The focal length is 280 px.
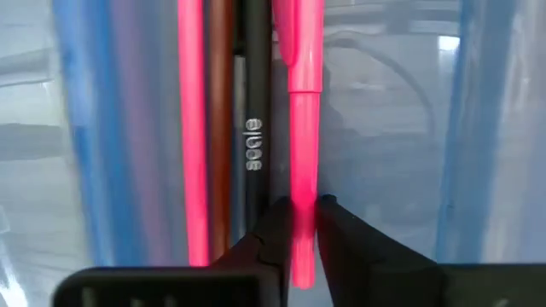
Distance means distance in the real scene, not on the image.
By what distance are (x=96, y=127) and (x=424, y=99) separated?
0.126 metres

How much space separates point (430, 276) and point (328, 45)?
8.3cm

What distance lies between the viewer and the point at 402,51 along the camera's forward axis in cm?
9.8

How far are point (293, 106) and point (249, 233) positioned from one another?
0.146ft

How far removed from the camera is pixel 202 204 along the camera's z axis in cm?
10.1

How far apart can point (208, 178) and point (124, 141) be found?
0.124ft

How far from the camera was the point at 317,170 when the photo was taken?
10.8 centimetres

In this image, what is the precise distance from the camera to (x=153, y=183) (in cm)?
11.1

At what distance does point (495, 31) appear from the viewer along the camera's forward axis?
3.72 inches

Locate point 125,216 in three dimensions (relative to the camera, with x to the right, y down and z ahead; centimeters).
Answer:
(-6.2, 2.5, 11.5)

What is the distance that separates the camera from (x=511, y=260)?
0.111 m

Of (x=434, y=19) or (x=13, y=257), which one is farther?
(x=13, y=257)

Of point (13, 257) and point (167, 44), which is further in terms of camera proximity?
point (13, 257)

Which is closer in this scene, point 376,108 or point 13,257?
point 376,108

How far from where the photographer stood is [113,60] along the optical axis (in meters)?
0.103

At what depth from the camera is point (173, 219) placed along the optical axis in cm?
11.3

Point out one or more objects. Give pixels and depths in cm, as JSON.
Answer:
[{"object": "pink pen", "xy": [304, 128], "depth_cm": 9.4}, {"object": "black pen", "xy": [253, 111], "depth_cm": 9.6}]

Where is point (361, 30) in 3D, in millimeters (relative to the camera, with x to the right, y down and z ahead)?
(30, -45, 97)
